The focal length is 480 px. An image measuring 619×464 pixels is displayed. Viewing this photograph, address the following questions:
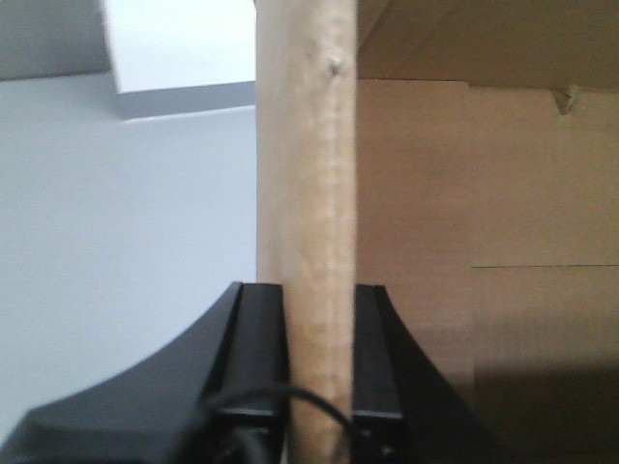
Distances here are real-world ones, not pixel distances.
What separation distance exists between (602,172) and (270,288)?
403 millimetres

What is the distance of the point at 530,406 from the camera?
0.34 meters

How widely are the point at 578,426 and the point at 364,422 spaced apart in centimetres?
36.7

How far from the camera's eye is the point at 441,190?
0.34 meters

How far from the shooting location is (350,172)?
8.0 cm

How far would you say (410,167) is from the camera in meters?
0.33

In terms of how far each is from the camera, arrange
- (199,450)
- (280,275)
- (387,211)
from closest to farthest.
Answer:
(199,450)
(280,275)
(387,211)

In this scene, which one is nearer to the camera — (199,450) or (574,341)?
(199,450)

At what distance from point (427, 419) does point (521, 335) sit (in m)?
0.33

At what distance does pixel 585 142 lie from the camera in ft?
1.33

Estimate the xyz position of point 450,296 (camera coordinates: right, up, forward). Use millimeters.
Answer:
(107, -61, 335)

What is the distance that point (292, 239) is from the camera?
0.09m

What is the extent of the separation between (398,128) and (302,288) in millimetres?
267

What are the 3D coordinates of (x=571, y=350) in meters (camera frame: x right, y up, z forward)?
(0.204, -0.105, 0.356)

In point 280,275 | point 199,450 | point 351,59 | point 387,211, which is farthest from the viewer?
point 387,211

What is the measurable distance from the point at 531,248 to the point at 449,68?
0.16 meters

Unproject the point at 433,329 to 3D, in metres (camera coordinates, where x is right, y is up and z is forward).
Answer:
(0.094, -0.082, 0.328)

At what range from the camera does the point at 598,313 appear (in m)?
0.38

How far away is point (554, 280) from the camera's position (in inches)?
14.51

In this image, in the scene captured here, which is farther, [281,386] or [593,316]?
[593,316]

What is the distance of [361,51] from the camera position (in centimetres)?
28.2

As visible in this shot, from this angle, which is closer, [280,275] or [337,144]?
[337,144]

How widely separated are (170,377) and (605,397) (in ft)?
1.31
